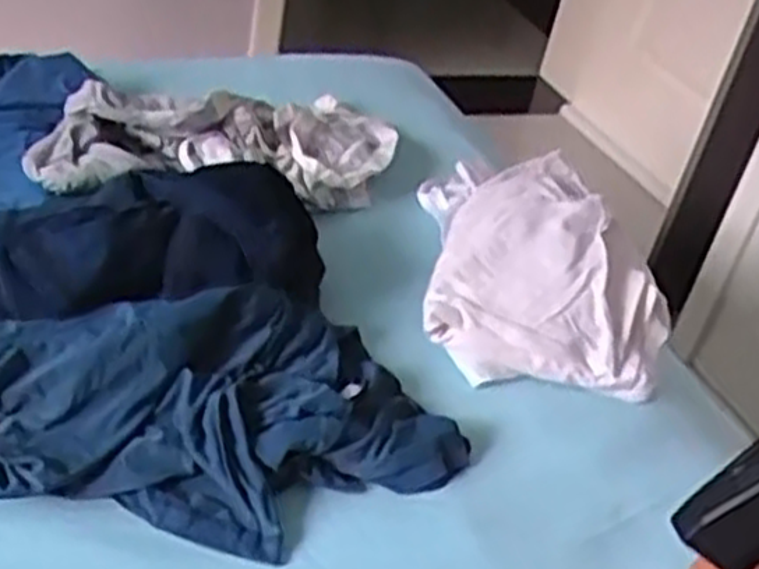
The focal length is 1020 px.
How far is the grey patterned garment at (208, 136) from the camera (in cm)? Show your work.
Edges: (44, 136), (393, 159)
Real span ≈ 31.5 cm
Span in pixels = √((393 − 44)² + (159 − 136)²) = 350 px
Depth = focal length × real span / span in pixels = 1020 × 31.5 / 350 = 91.8 cm
